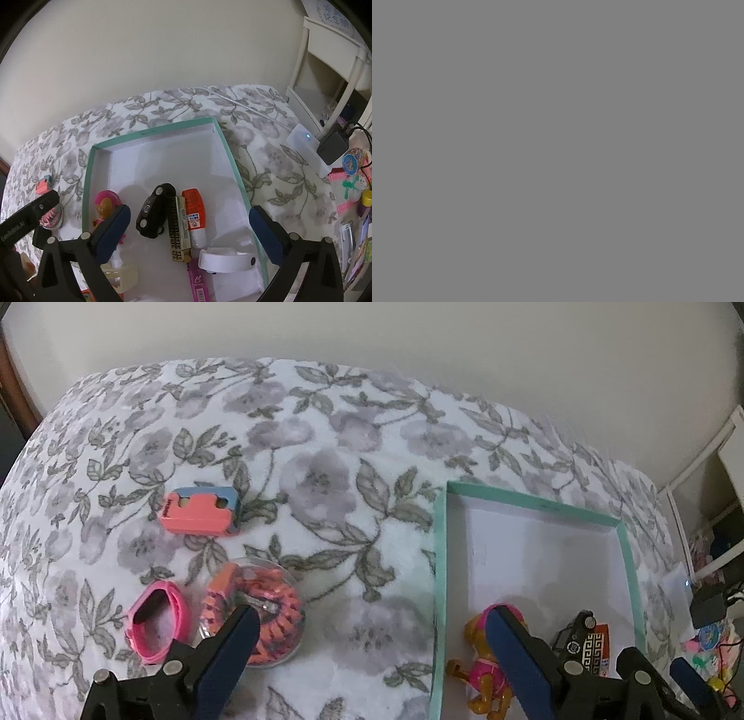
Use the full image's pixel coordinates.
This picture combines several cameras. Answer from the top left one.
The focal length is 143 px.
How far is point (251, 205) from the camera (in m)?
0.185
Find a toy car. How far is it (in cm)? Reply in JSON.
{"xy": [154, 210], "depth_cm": 16.0}
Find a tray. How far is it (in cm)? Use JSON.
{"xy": [89, 162], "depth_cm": 20.8}
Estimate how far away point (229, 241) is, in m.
0.161
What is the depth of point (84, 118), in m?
0.324
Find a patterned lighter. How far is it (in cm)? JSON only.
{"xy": [179, 228], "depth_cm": 15.1}
